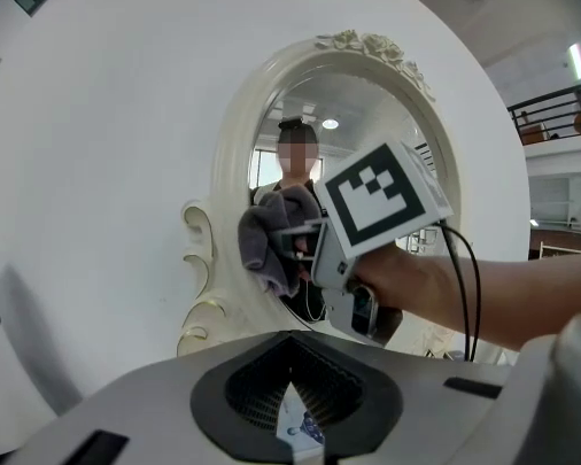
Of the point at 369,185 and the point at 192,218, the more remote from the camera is the point at 192,218.
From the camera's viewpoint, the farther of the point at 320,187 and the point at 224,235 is the point at 224,235.
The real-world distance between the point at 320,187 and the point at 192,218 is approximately 16.7 cm.
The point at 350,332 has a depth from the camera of 14.0 cm.
